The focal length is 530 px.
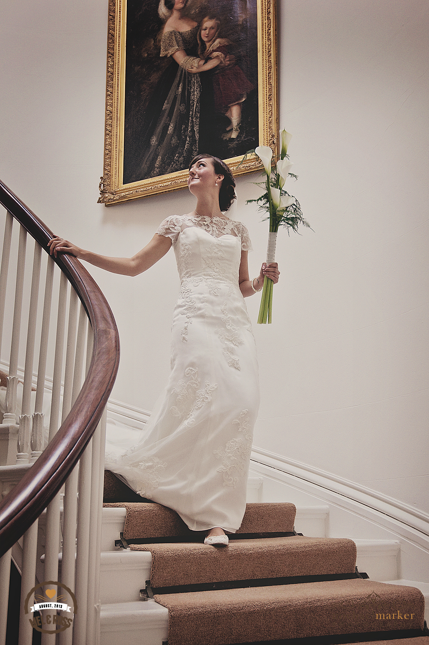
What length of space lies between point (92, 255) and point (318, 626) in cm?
167

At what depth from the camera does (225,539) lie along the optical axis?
2072 mm

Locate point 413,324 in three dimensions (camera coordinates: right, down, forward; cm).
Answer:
(104, 1, 277)

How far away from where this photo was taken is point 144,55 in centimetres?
420

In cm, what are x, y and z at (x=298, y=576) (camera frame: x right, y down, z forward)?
(34, 102, 213)

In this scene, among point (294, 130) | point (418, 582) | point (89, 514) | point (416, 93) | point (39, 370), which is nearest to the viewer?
point (89, 514)

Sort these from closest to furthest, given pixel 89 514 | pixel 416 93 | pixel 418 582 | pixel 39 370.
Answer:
pixel 89 514 → pixel 39 370 → pixel 418 582 → pixel 416 93

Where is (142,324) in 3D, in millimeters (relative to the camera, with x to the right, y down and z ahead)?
(-538, 11, 3928)

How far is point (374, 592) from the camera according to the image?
192cm

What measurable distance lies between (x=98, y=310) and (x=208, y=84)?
2.73 meters

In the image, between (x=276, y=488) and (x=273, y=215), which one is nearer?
(x=273, y=215)

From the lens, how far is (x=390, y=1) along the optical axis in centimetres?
314

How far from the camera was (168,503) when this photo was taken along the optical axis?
2223 mm

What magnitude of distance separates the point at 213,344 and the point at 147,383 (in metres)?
1.51

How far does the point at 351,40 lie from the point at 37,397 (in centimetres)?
288

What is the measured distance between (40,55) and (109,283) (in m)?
2.05

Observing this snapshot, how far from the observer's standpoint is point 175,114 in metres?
4.02

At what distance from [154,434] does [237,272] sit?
0.90 metres

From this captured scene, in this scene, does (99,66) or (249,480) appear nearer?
(249,480)

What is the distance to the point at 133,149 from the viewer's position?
4.09 metres

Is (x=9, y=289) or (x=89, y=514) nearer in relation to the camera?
(x=89, y=514)

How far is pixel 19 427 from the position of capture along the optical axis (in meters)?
2.10

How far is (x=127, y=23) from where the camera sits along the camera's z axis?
428 centimetres
